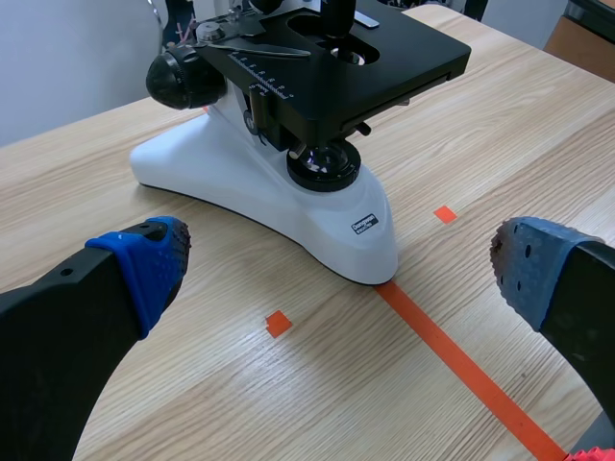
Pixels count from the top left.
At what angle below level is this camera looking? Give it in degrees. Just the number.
51
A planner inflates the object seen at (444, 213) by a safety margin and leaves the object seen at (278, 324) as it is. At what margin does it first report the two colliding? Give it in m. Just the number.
0.197
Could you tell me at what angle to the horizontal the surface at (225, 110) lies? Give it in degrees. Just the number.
90
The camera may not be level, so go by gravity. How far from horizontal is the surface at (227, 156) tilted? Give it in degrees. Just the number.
28
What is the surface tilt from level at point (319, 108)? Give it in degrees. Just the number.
2
